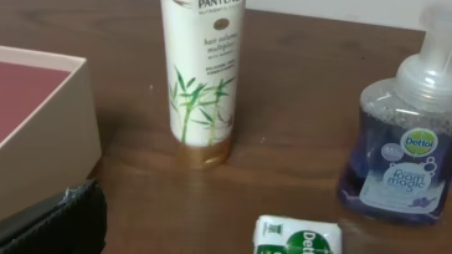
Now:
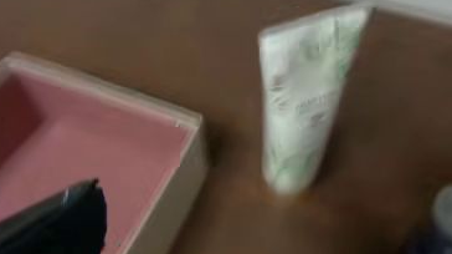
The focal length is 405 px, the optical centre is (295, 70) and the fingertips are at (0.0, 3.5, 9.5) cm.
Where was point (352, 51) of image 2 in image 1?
out of view
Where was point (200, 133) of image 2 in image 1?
[87, 76]
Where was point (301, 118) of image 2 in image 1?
[204, 21]
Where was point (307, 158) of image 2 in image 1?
[218, 92]
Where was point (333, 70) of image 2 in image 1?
out of view
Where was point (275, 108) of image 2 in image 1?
[173, 4]
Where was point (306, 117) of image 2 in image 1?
[209, 20]
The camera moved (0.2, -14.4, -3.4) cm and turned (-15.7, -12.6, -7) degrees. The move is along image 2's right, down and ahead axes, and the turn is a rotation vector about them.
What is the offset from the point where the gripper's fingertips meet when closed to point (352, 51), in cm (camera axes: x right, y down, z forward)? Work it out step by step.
Match in image 1: out of view, so can't triangulate
Depth by eye ≈ 27.1 cm
Right of the camera = (x - centre x) · depth / focal length = (352 - 295) · 27.1 / 405 = 3.8 cm
Down from the camera = (y - centre y) · depth / focal length = (51 - 70) · 27.1 / 405 = -1.3 cm
Offset = (right, down, depth) - fingertips = (3.8, -1.3, 27.1) - (0.0, 3.5, 9.5) = (3.8, -4.8, 17.6) cm
Would closing now pinch that exact spot? no
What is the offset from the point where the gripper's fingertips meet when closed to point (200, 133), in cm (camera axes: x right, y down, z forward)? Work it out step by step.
Match in image 1: (87, 76)
Lens distortion: small
With the camera's turn undone = (87, 76) rotated by (15.7, 12.6, 7) degrees = (191, -53)
Parallax in y = -53 - 133 = -186 px
Pixels from centre = -53 - 70 = -123 px
Depth = (focal length · move down - pixels from centre · move ahead) / parallax = (405 · (-14.4) - (-123) · (-3.4)) / (-186) = (-5832 - 418.2) / (-186) = -6250.2 / (-186) = 33.6 cm
Right of the camera = (x - centre x) · depth / focal length = (200 - 295) · 33.6 / 405 = -7.9 cm
Down from the camera = (y - centre y) · depth / focal length = (133 - 70) · 33.6 / 405 = 5.2 cm
Offset = (right, down, depth) - fingertips = (-7.9, 5.2, 33.6) - (0.0, 3.5, 9.5) = (-7.9, 1.7, 24.1) cm
Would closing now pinch that exact spot? no
